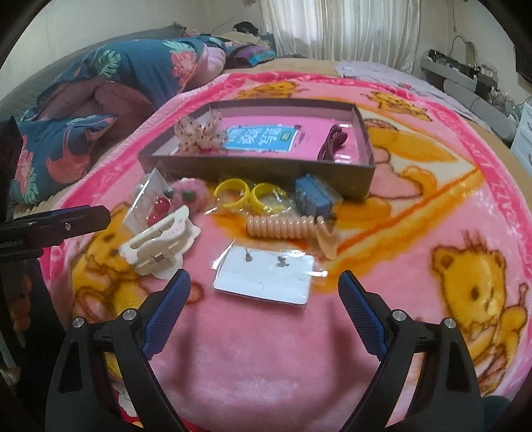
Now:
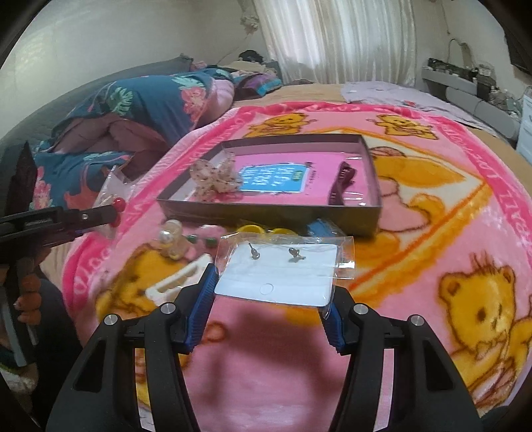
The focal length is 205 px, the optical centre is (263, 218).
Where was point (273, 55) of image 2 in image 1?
[269, 28]
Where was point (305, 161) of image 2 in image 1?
[294, 123]
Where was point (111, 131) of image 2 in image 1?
[96, 94]
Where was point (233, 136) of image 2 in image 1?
[221, 99]
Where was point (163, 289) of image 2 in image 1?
[136, 244]
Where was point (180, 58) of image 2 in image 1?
[173, 27]
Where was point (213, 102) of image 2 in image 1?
[203, 67]
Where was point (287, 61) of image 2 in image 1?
[283, 35]
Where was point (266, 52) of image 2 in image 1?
[262, 24]
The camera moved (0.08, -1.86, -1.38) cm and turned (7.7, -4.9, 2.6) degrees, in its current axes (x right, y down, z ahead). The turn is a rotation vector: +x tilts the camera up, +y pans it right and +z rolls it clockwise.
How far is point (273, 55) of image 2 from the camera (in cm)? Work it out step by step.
Same point in image 1: (269, 28)
Lens distortion: too large to triangulate
Depth by eye ≈ 205.3 cm
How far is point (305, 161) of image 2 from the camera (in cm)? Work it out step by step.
Same point in image 1: (294, 123)
Lens distortion: too large to triangulate
Depth by eye ≈ 35.5 cm
